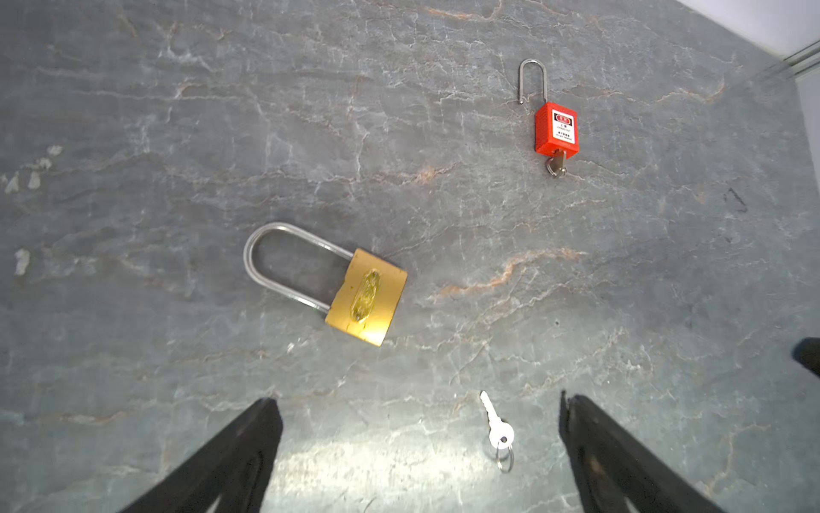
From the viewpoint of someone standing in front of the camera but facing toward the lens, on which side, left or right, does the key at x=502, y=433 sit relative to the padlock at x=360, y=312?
left

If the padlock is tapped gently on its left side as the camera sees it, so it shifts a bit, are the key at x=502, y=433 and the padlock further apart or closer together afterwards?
closer together

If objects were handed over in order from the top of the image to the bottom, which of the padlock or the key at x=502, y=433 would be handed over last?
the key

